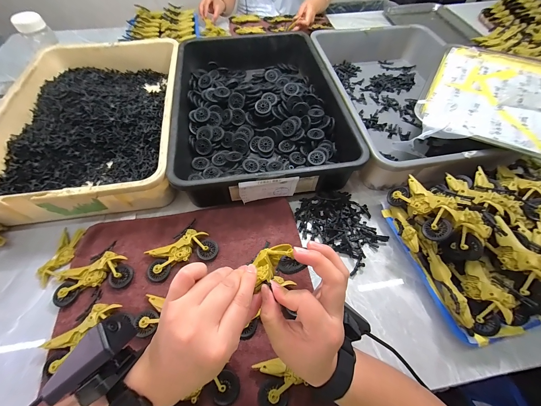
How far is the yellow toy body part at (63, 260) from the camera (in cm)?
40.0
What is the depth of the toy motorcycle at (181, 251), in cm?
40.2
